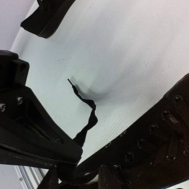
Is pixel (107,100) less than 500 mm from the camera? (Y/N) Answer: Y
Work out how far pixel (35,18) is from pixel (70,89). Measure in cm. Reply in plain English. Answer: The direct distance between pixel (35,18) and pixel (70,89) works out to 18.5 cm.
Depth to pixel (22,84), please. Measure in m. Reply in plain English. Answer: Pixel (22,84) is at a depth of 0.127 m.
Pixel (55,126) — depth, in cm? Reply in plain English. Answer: Pixel (55,126) is at a depth of 11.5 cm.
